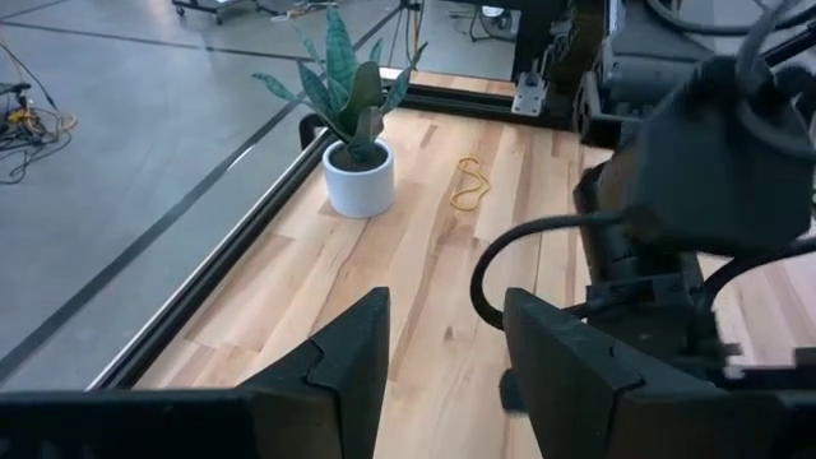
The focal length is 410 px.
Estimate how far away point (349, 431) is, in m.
0.064
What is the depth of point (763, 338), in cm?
38.5
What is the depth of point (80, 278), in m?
1.569
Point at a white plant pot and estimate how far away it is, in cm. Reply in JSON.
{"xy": [361, 190], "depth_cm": 48.4}
